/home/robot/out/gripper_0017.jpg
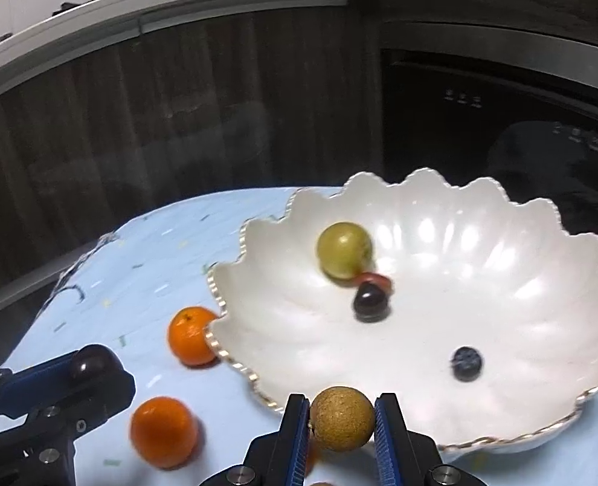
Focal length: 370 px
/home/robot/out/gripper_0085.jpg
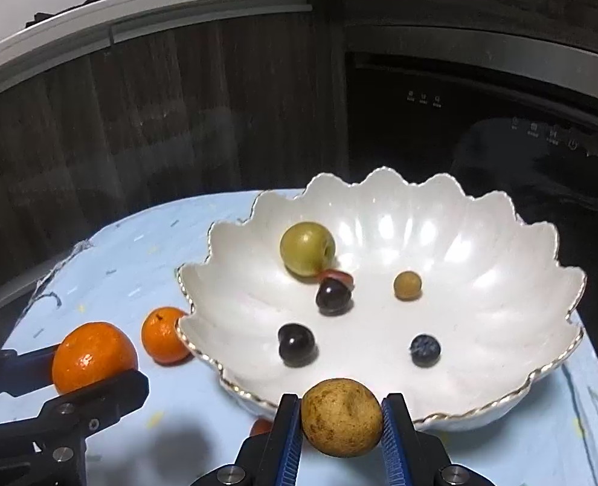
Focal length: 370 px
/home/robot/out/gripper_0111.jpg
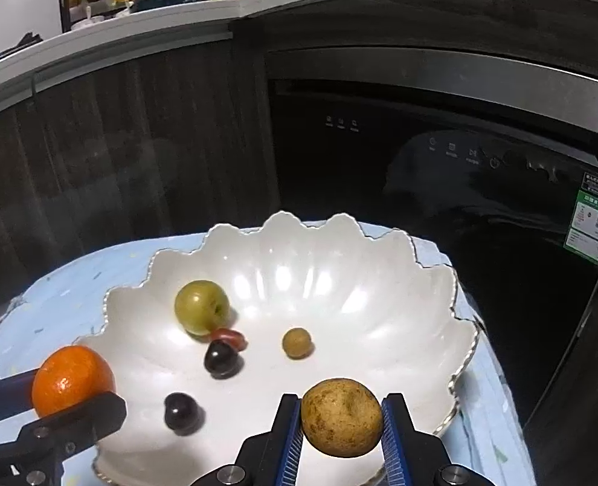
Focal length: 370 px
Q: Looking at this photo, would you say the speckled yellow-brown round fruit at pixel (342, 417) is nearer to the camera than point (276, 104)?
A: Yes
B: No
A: A
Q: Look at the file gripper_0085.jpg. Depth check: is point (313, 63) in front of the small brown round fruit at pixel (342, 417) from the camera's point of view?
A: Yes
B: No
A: B
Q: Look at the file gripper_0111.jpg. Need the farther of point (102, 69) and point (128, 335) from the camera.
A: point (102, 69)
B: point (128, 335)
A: A
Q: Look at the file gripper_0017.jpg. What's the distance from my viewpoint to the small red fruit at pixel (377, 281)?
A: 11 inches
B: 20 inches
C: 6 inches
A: A
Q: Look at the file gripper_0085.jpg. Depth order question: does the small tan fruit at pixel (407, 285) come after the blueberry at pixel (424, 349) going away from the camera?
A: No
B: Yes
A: B
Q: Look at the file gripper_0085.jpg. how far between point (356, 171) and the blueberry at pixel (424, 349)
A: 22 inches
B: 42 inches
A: A
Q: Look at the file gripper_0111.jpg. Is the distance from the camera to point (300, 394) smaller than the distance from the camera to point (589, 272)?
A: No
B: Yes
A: B
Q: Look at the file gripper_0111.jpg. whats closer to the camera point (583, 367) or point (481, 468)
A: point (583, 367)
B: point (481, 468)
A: B
